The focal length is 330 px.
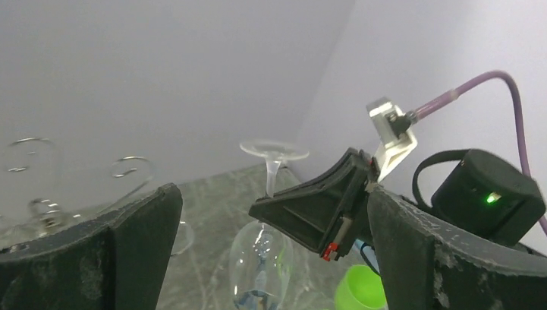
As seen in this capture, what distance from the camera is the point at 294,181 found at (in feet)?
3.316

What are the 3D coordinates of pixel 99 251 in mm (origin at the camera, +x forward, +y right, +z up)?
(87, -45, -25)

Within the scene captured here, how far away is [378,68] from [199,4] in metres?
0.432

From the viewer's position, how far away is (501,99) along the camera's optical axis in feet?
1.912

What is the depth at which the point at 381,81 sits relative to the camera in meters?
0.771

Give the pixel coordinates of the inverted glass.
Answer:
(262, 260)

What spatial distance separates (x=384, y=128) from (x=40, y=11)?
47.6 centimetres

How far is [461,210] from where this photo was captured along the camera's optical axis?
26.5cm

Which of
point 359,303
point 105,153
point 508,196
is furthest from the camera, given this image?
point 105,153

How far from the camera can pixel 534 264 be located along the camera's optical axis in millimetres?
62

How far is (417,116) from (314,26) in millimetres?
563

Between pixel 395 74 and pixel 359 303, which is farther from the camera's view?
pixel 395 74

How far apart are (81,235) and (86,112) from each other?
575 mm

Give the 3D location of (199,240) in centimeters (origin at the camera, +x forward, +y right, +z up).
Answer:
(73.8, -16.4, -19.0)

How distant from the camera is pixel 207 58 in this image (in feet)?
2.140

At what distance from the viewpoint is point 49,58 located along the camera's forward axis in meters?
0.495

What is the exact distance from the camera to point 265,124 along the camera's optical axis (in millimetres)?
902

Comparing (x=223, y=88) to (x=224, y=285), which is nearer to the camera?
(x=224, y=285)
